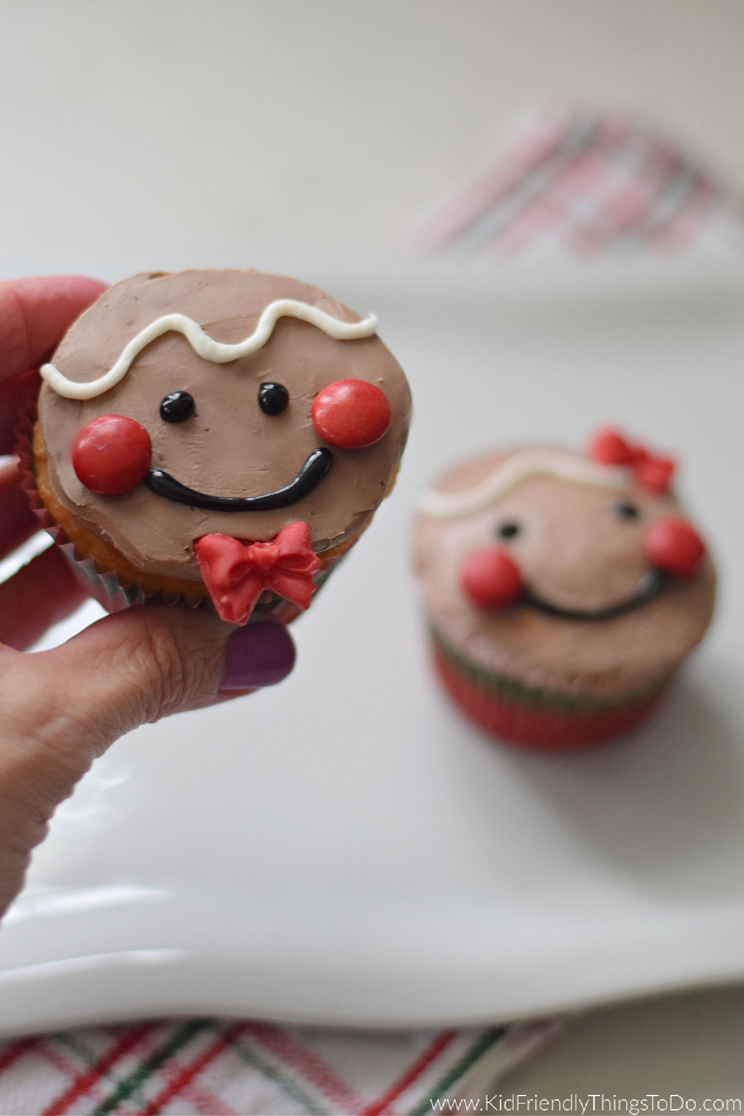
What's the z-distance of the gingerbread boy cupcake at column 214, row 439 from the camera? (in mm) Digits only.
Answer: 238
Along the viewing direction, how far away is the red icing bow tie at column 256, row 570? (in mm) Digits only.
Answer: 228
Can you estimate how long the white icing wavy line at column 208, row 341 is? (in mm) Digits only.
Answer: 60
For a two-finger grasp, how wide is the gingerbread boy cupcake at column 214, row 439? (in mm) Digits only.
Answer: 69
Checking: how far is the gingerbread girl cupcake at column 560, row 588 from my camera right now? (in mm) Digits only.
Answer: 319
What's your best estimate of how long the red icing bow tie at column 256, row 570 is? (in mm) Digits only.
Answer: 20
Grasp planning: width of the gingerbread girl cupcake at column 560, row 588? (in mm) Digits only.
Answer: 71
